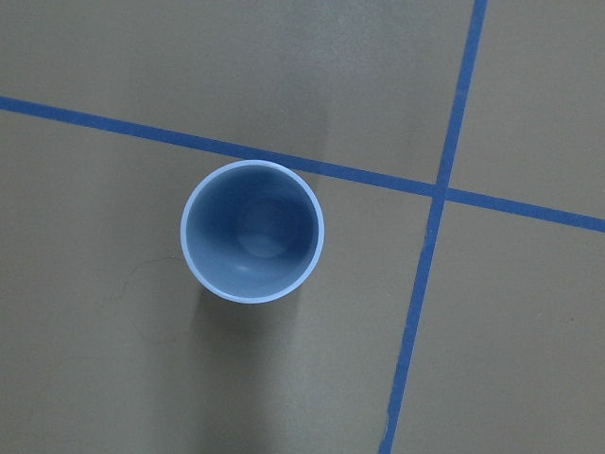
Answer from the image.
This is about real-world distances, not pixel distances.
* **dist point (x=22, y=309) to point (x=239, y=419):** 195 millimeters.
* **estimated depth of point (x=245, y=86):** 341 millimeters.
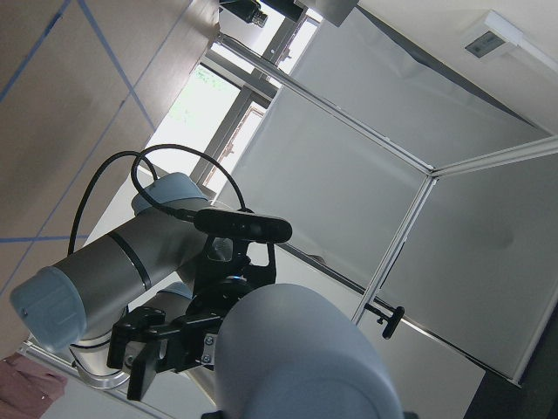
* **dist point (x=488, y=72) to point (x=29, y=350):** 3117 millimeters.
* **estimated depth of point (x=163, y=228):** 469 millimeters.
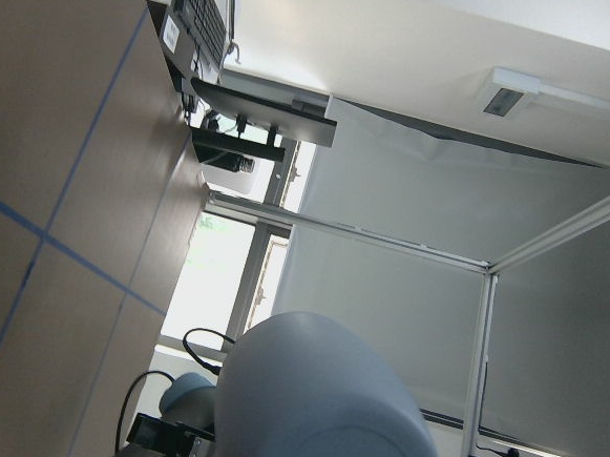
* **dist point (x=142, y=167) to point (x=162, y=94):** 148 millimeters.
* **estimated depth of point (x=159, y=118):** 952 millimeters.
